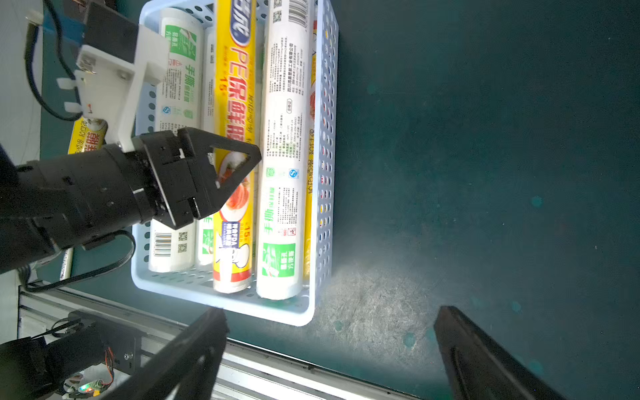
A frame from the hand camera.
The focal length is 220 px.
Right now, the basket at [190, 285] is 24 centimetres from the gripper tips.
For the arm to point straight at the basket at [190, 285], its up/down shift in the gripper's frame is 12 centimetres down.
